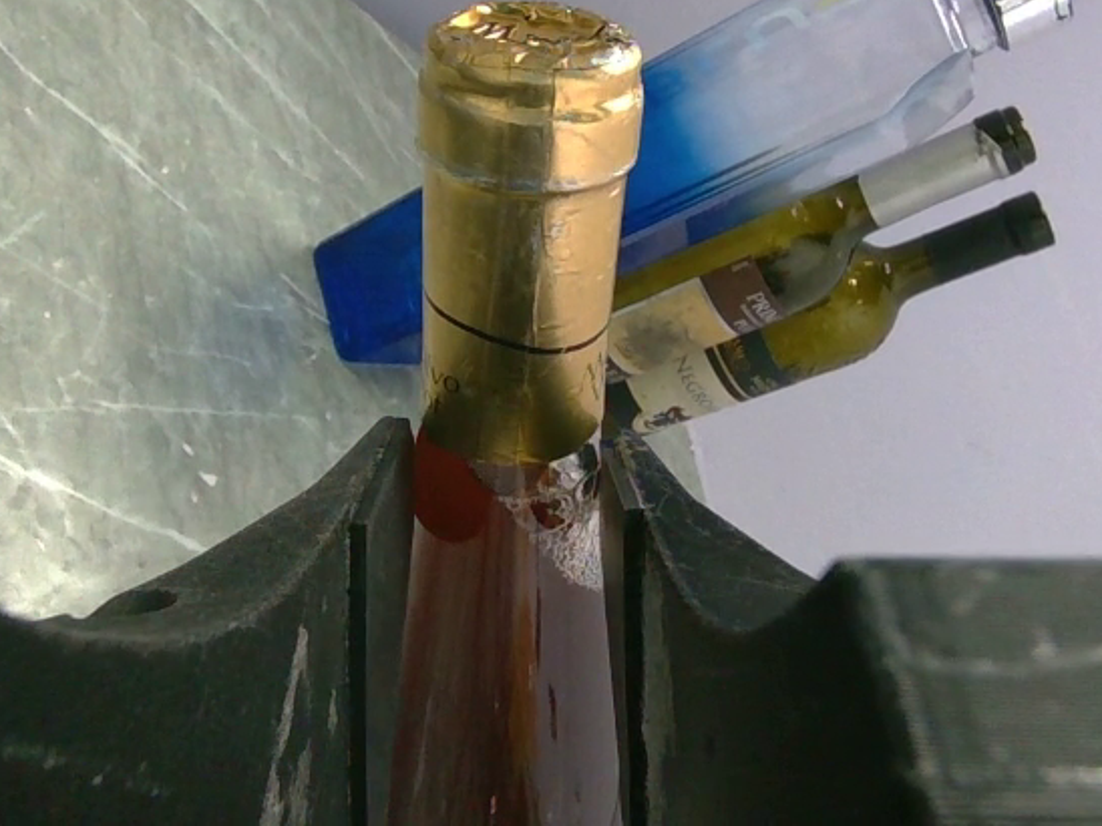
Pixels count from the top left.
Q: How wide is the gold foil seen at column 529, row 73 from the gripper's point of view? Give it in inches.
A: 1.0 in
